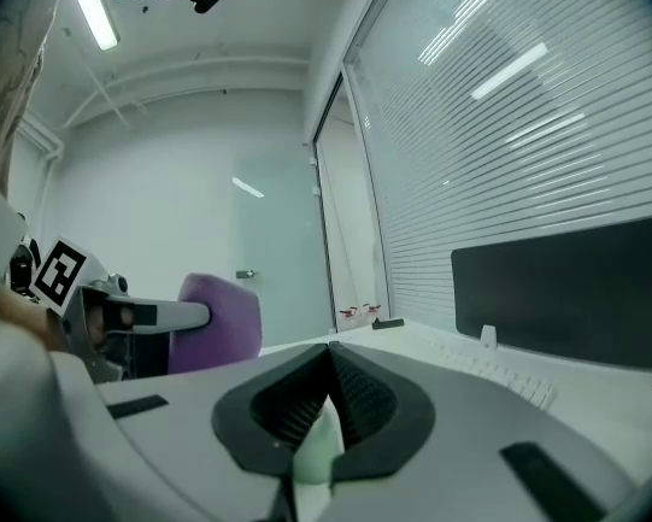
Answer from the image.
I need the actual distance from point (359, 189) to point (235, 220), not the on-screen one.
Options: 236.0 cm | 155.5 cm
155.5 cm
Would you say point (235, 220) or point (388, 234) is farther from the camera?
Options: point (235, 220) | point (388, 234)
point (235, 220)
Point (359, 189) vs point (488, 203): is the first one farther from the camera?
Options: Yes | No
Yes
Is point (291, 104) more distant from the camera than 410 cm?
Options: Yes | No
No
If you measured straight from point (453, 163) to point (386, 242) with a ruler, what would you get?
Options: 45.0 cm | 30.5 cm
45.0 cm
closer one? point (386, 242) / point (453, 163)
Options: point (453, 163) | point (386, 242)
point (453, 163)
